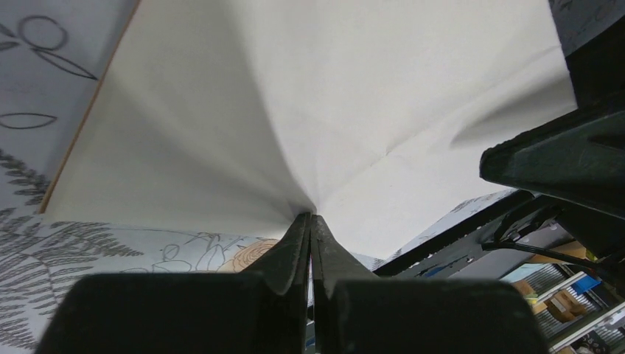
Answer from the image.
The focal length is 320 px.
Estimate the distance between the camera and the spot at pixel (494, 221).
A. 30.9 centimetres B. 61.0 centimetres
A
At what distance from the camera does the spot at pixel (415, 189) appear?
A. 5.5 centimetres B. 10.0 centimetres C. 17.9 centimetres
C
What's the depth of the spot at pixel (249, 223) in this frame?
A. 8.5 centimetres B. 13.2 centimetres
B
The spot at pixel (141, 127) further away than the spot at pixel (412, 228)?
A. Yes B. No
B
